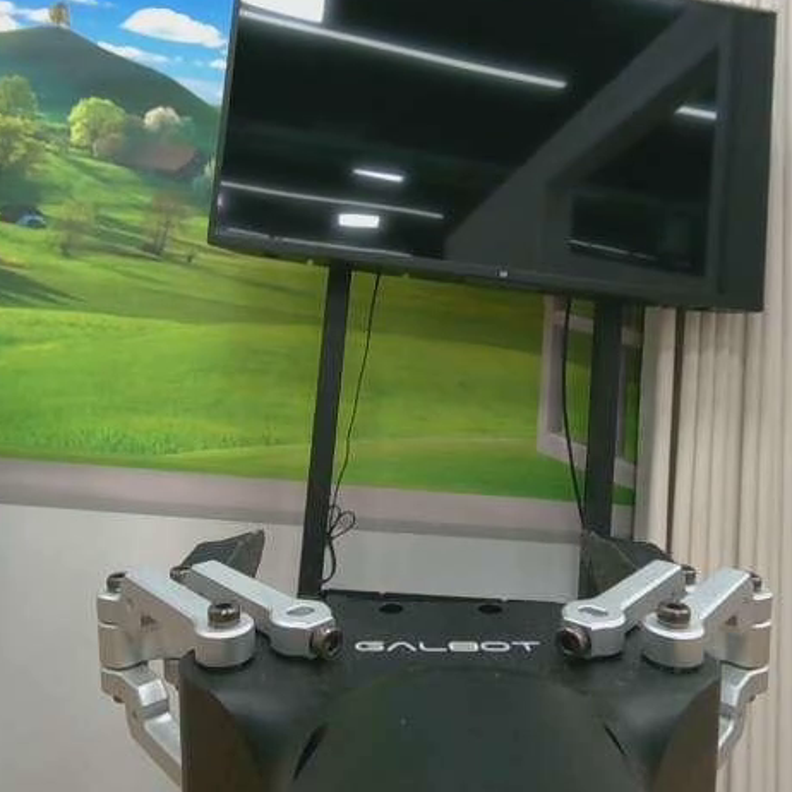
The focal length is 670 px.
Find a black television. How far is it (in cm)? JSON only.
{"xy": [546, 132], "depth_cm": 113.8}
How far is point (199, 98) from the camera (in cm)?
133.7
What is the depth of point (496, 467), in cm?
134.1
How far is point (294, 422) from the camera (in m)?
1.306
